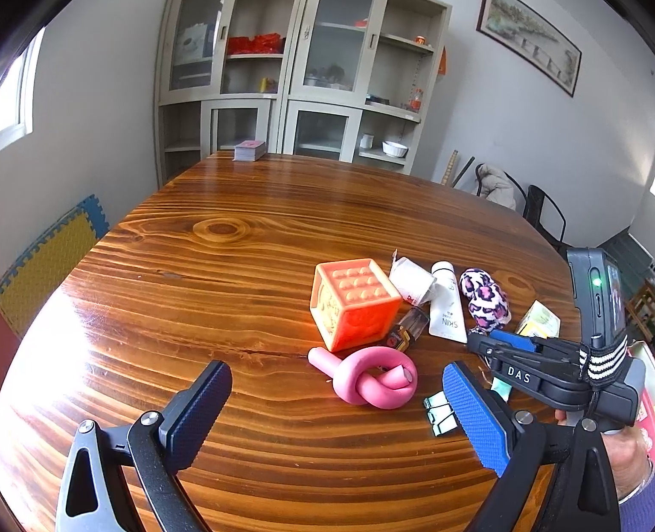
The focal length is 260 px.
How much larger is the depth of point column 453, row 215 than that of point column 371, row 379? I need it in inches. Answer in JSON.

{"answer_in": 13.9}

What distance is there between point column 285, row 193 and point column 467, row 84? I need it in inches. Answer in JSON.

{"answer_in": 77.4}

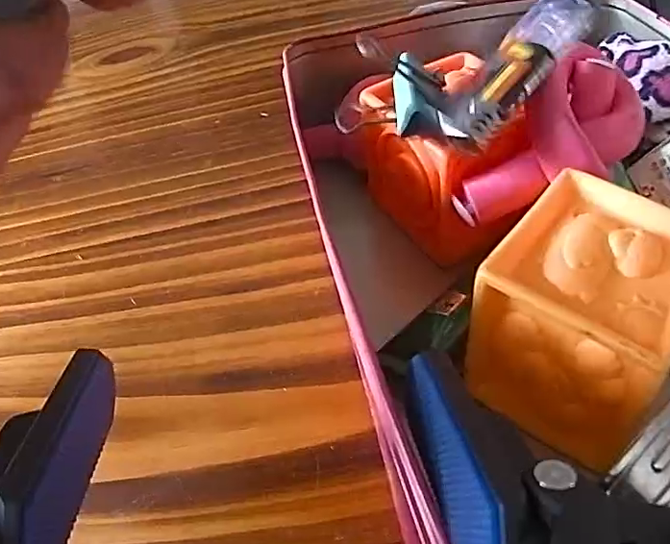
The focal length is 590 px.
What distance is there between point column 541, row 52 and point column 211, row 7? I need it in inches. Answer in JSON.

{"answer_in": 14.6}

